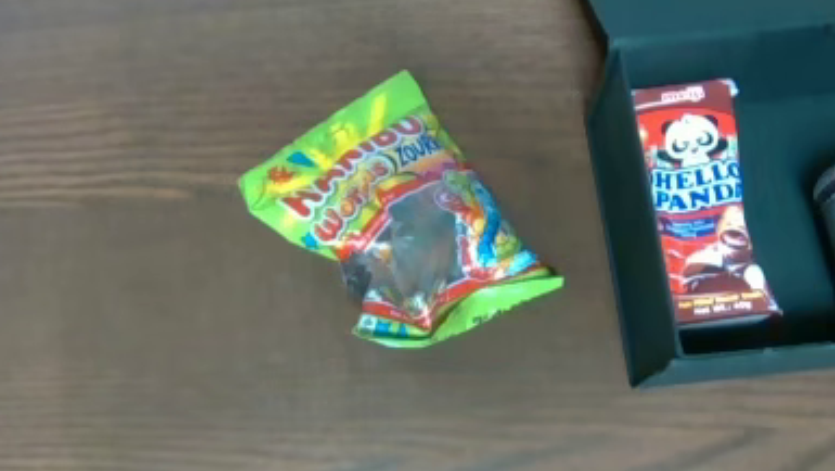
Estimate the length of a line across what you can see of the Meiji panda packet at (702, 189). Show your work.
Physical span ≈ 13.9 cm
Edge pixels: (682, 85), (729, 322)
Span in the image = √((729 − 682)² + (322 − 85)²) = 242 px
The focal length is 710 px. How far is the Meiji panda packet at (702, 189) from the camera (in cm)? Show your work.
Distance = focal length × physical span ÷ span in the image = 710 × 13.9 ÷ 242 = 40.8 cm
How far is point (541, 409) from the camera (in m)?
0.42
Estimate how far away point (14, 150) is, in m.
0.49
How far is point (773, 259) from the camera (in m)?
0.43
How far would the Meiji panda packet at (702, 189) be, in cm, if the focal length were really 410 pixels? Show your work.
Distance = focal length × physical span ÷ span in the image = 410 × 13.9 ÷ 242 = 23.5 cm
